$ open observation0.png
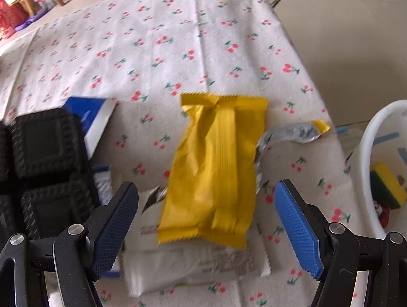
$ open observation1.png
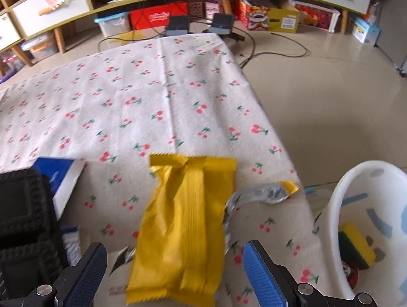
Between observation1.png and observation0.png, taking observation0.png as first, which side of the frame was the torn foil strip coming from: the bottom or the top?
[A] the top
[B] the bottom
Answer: [A]
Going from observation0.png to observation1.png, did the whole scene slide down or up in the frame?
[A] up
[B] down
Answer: [B]
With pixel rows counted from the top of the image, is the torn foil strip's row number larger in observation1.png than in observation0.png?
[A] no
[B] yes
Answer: [B]
